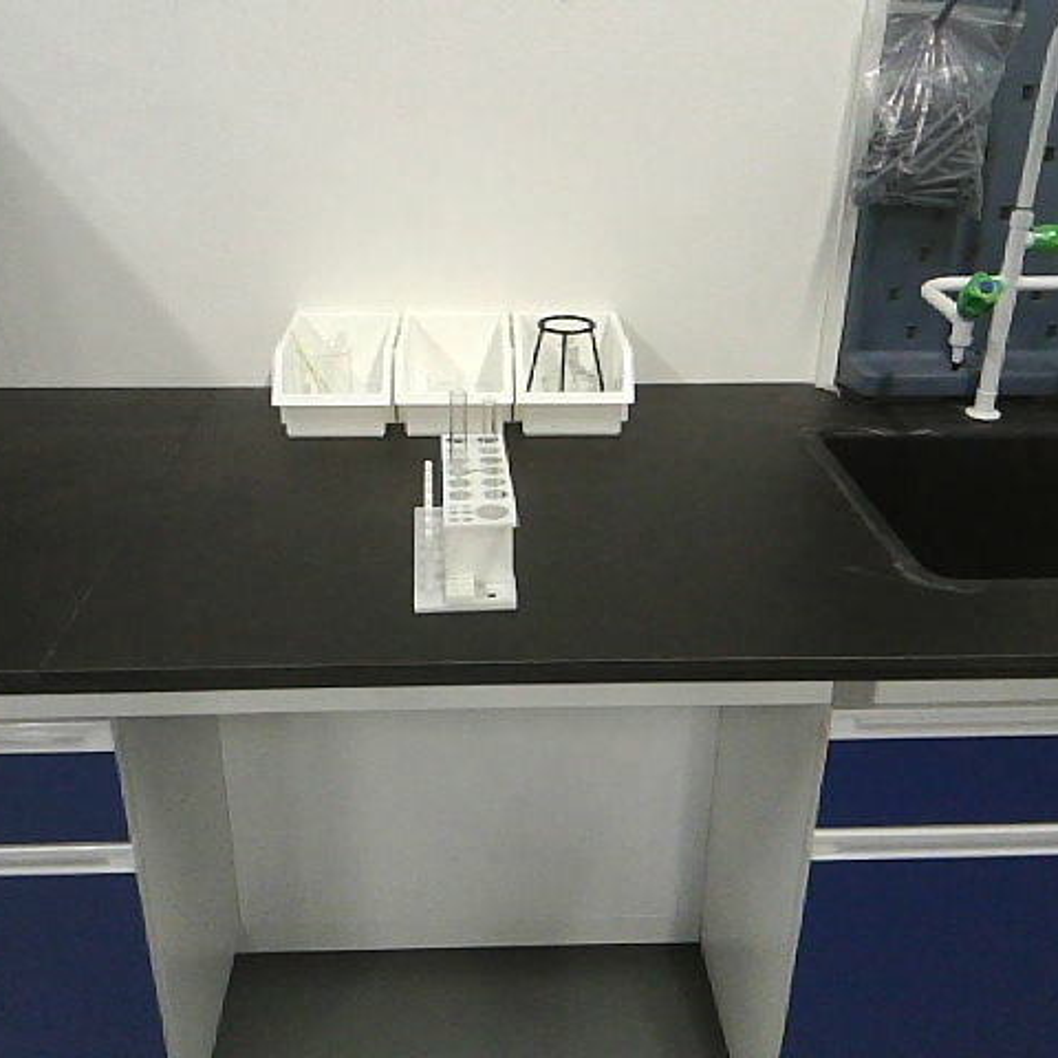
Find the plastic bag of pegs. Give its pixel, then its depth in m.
(935, 69), 1.445 m
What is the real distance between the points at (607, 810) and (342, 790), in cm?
36.6
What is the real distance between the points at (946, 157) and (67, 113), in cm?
118.0
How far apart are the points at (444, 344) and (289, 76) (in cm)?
41.4
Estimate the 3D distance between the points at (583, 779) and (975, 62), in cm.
109.5
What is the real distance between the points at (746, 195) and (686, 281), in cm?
14.1
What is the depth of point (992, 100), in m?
1.439
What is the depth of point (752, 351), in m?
1.610
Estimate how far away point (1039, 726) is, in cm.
103.8
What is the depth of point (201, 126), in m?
1.477
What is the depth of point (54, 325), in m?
1.598
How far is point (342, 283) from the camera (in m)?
1.558
